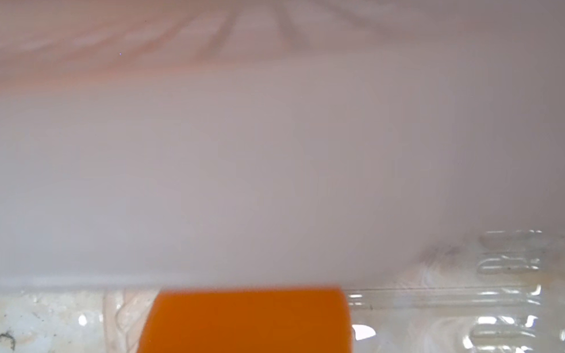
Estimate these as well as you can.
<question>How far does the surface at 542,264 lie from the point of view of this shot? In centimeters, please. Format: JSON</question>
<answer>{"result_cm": 15.4}</answer>
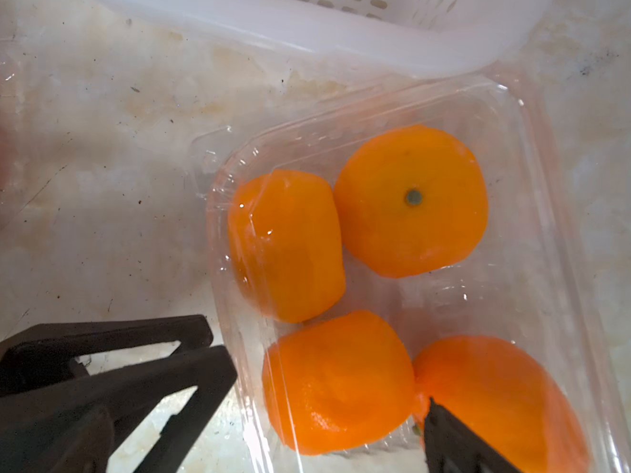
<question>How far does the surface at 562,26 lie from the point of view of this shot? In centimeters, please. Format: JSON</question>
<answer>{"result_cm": 23.5}</answer>
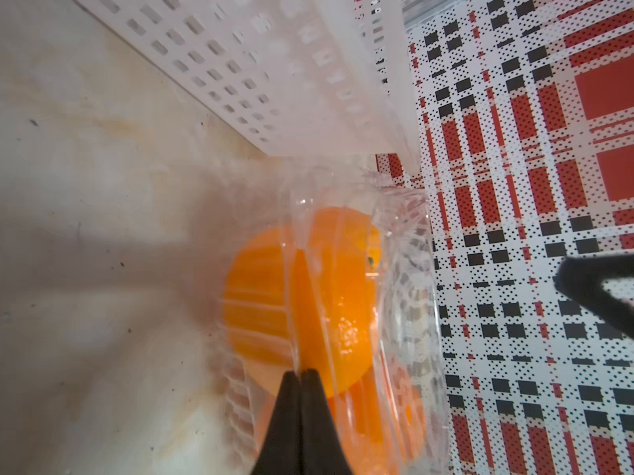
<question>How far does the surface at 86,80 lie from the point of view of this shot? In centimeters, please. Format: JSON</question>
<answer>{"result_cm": 10.6}</answer>
